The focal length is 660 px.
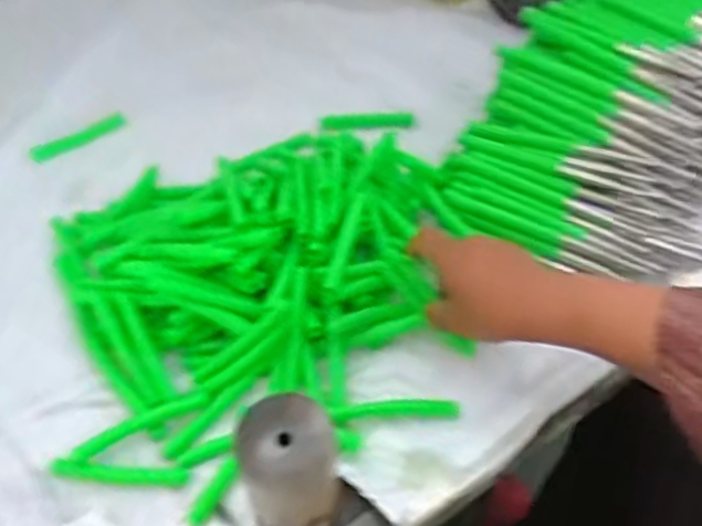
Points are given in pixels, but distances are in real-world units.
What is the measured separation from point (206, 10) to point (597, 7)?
1.596 ft

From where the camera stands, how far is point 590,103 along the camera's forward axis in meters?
0.588

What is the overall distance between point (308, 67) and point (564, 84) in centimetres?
31.8

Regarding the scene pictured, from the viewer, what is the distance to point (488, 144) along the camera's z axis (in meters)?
0.618

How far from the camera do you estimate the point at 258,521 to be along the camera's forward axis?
1.507 ft

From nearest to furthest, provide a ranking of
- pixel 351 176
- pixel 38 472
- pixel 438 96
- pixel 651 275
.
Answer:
pixel 38 472
pixel 651 275
pixel 351 176
pixel 438 96

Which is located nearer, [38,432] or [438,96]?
[38,432]

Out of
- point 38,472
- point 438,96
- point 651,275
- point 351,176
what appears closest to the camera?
point 38,472

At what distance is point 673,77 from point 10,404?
0.628 meters

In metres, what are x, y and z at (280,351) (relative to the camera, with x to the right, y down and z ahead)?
(-0.056, 0.070, 0.518)

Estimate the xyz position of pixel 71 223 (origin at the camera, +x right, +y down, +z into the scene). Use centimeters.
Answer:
(-27.0, -3.8, 63.6)

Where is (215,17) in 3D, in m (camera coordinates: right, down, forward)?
(-0.175, -0.316, 0.847)

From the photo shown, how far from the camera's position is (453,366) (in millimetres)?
544

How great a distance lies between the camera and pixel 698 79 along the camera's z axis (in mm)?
584

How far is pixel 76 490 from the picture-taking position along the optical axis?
491 millimetres

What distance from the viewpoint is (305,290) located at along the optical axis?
53.7 centimetres

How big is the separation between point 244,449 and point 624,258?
36.7 centimetres

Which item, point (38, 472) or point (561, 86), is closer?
point (38, 472)

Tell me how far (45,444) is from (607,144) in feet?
1.735

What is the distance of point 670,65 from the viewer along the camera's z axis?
588 millimetres

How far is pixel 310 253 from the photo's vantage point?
0.544m

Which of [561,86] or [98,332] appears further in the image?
[561,86]

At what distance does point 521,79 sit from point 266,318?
32.5 centimetres
